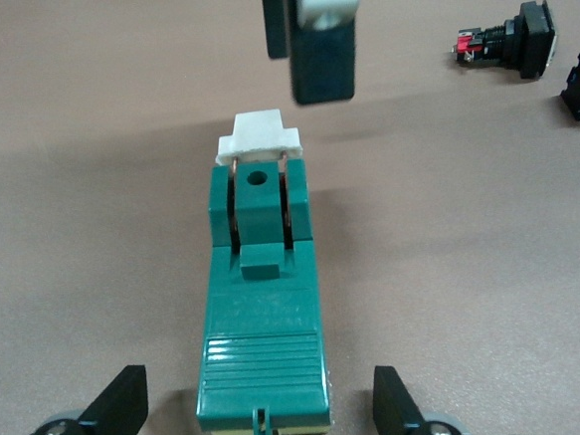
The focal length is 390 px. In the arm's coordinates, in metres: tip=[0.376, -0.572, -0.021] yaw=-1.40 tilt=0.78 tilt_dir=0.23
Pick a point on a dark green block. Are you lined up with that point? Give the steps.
Dark green block: at (263, 329)
Where the gripper would land, going straight down: (260, 389)
Error right in the image: about 0.006 m
Error up in the image: about 0.006 m
Image right, in the arm's axes = (cos(yaw), sin(yaw)) = (cos(-1.40), sin(-1.40)) = (0.170, -0.985)
Image up, in the arm's axes = (-sin(yaw), cos(yaw)) = (0.985, 0.170)
Move = error right * image right + error up * image up = 0.006 * (0.170, -0.985) + 0.006 * (0.985, 0.170) = (0.007, -0.005) m
Goal = tip + move = (0.376, -0.572) + (0.007, -0.005) = (0.383, -0.577) m
Distance to move = sqrt(0.007^2 + (-0.005)^2) = 0.009 m
Lined up (within 0.02 m)? 0.009 < 0.02, so yes
